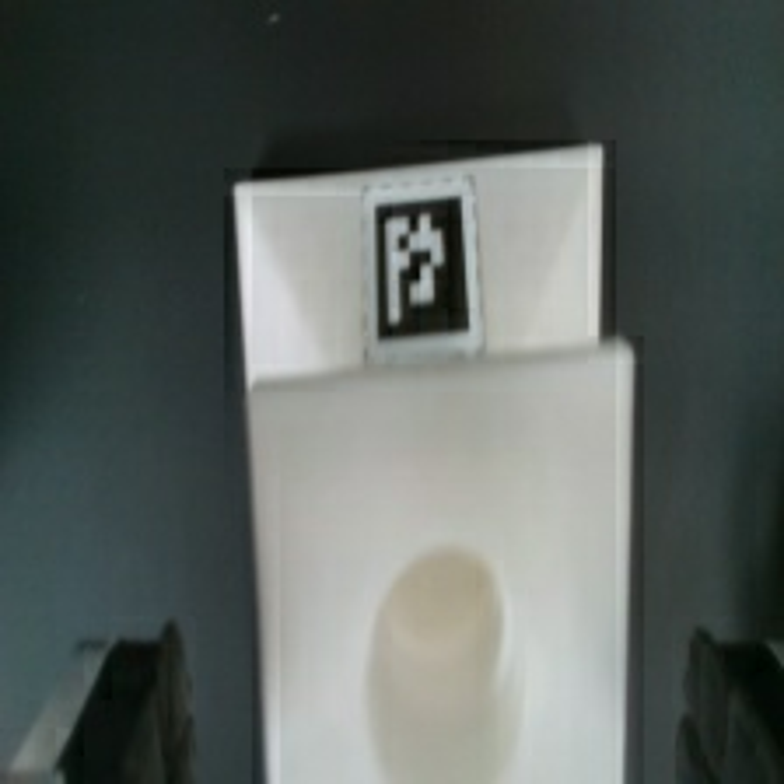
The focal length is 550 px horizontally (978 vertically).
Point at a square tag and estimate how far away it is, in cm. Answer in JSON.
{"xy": [421, 239], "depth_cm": 12.6}
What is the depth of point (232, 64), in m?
0.13
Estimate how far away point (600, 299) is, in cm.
14.3
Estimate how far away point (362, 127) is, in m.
0.14
